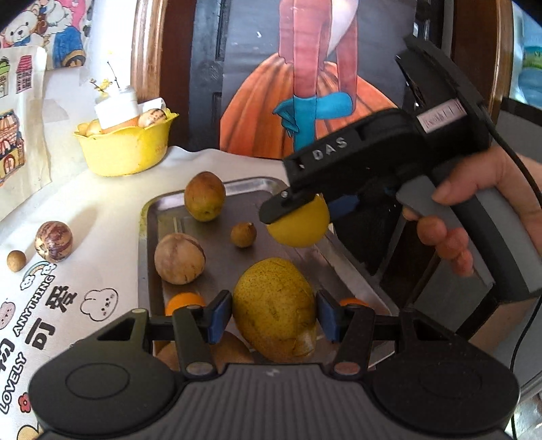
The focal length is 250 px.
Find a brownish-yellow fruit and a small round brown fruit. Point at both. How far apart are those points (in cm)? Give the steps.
Brownish-yellow fruit: at (206, 191), depth ~ 27.3 cm
Small round brown fruit: at (243, 233), depth ~ 25.6 cm
Offset in the image plane ~ 6.5 cm
Depth offset = 27.3 - 25.6 = 1.7 cm
Total distance = sqrt(offset in the image plane**2 + depth offset**2) = sqrt(6.5**2 + 1.7**2) = 6.7 cm
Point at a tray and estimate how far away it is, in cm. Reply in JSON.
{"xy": [324, 265], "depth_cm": 25.0}
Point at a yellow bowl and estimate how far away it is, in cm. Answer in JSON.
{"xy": [128, 150], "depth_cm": 34.9}
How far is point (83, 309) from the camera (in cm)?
17.2
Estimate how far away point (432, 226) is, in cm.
13.7
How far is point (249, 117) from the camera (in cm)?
69.9
